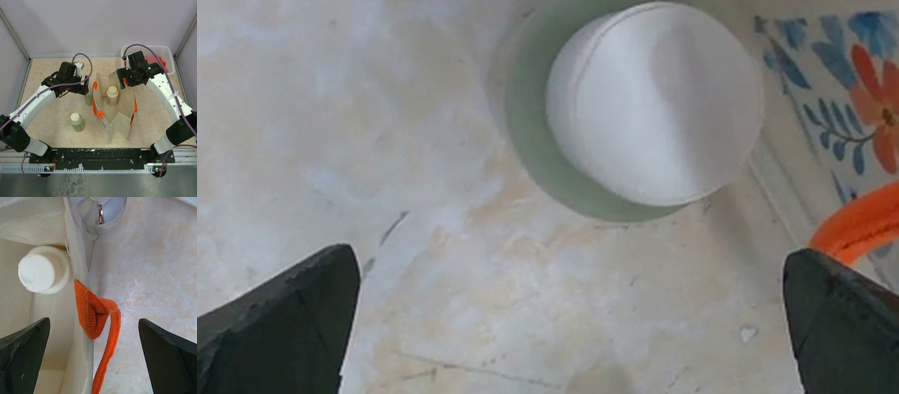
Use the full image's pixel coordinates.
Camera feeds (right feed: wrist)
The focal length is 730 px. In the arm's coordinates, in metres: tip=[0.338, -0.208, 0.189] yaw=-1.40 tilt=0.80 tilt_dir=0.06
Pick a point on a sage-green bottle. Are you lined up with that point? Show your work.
Sage-green bottle: at (653, 100)
Spot straight below the gripper: (531, 189)
Gap right in the image ≈ 0.020 m
Gap up in the image ≈ 0.034 m
Image right, in the arm's axes = (cos(yaw), sin(yaw)) = (cos(-1.40), sin(-1.40)) = (0.170, -0.985)
Image up, in the arm's axes = (-sin(yaw), cos(yaw)) = (0.985, 0.170)
Move = gap right * image right + gap up * image up = 0.020 * (0.170, -0.985) + 0.034 * (0.985, 0.170) = (0.037, -0.014) m
New position = tip + move = (0.338, -0.208) + (0.037, -0.014) = (0.375, -0.222) m
Distance to move = sqrt(0.037^2 + (-0.014)^2) = 0.040 m
Lined up (within 0.02 m)? 0.040 >= 0.02, so no
